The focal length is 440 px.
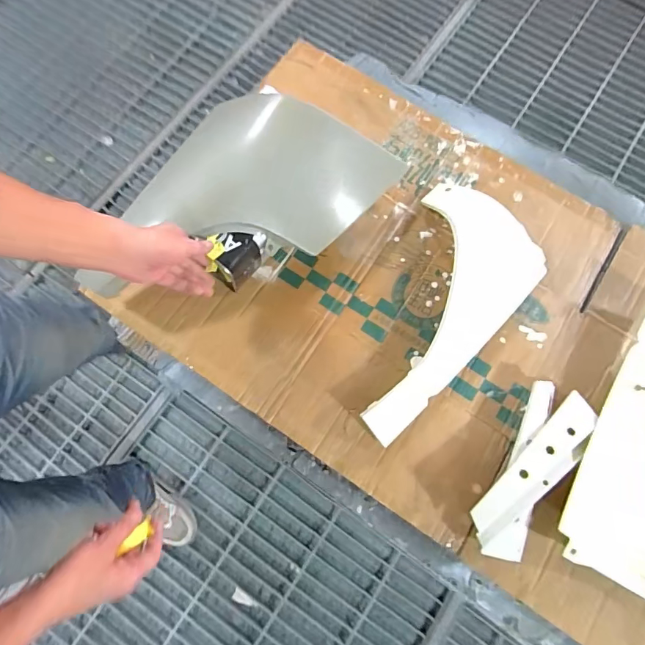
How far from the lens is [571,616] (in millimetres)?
575

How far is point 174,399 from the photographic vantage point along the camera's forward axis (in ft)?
4.001

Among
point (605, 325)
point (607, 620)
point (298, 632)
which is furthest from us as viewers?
point (298, 632)

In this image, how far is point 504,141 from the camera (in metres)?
0.785

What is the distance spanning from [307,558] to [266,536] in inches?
4.56

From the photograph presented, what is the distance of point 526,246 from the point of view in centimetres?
69.3

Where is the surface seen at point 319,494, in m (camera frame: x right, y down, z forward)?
(-0.010, 0.453, 1.180)

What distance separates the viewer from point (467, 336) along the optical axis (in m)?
0.657

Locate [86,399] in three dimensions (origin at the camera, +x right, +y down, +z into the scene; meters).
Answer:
(-0.660, 0.215, 1.215)

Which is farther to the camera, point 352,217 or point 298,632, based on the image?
point 298,632

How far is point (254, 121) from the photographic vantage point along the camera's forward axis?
2.055 ft

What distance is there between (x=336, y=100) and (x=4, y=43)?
1551mm

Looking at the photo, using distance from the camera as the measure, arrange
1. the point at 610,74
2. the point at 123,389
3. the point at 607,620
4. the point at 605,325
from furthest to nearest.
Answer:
1. the point at 610,74
2. the point at 123,389
3. the point at 605,325
4. the point at 607,620

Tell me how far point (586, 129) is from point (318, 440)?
1.526 metres

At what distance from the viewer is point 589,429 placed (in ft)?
2.015

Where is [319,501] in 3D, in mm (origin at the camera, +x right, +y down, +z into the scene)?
(-10, 469, 1177)

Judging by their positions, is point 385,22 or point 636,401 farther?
point 385,22

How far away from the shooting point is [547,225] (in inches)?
29.27

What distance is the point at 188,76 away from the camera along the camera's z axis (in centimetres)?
153.6

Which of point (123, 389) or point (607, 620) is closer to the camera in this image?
point (607, 620)

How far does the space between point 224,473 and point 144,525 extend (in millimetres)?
706

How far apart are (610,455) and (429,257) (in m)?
0.369

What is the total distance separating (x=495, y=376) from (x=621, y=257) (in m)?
0.293
